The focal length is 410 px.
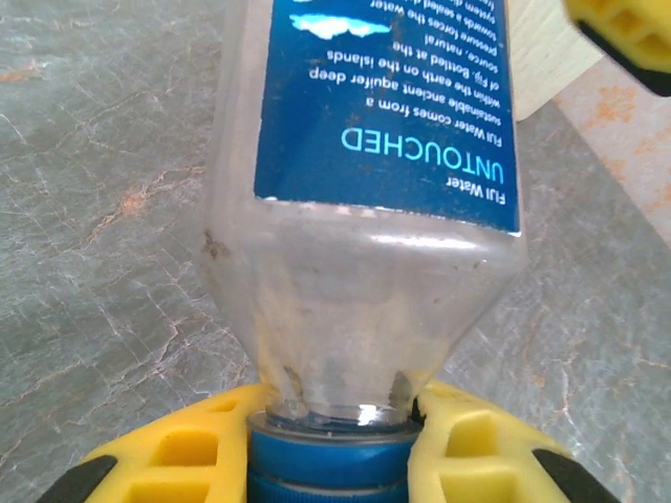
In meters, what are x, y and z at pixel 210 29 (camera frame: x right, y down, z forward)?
(-0.093, -0.173, 0.317)

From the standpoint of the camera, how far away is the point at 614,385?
32.0 cm

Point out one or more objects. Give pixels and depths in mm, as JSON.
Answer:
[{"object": "bottle", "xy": [366, 210], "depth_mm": 53}]

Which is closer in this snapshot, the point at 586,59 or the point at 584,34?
the point at 584,34

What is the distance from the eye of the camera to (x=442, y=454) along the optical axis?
6.3 cm

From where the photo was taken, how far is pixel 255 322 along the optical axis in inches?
2.28

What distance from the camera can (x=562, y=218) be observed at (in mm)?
410

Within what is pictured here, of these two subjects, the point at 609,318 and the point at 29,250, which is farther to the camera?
the point at 609,318

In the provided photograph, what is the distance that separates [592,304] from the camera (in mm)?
360

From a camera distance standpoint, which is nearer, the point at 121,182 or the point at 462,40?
the point at 462,40

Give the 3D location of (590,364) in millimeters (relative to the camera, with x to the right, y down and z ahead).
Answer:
(204, 87, 320)

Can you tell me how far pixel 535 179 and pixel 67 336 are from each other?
1.392 ft

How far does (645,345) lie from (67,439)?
17.16 inches

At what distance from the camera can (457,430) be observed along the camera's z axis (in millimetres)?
71

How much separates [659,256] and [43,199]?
58.2 cm

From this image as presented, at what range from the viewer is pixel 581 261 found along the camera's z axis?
387mm

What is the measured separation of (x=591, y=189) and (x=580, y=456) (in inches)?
12.73

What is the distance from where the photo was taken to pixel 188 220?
22.9 centimetres
